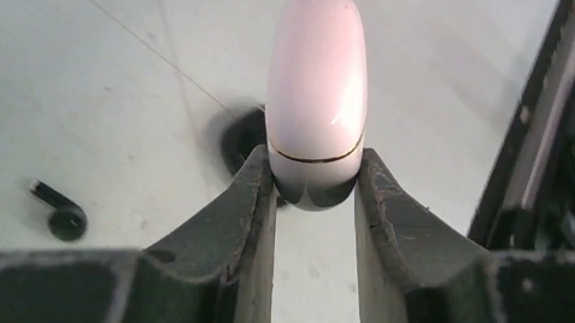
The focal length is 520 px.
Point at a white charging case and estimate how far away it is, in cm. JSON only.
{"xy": [317, 82], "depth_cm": 10.9}
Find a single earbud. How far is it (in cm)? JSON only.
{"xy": [60, 216], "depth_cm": 22.3}
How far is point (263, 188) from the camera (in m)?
0.112
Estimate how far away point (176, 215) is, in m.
0.254
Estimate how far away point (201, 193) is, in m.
0.264
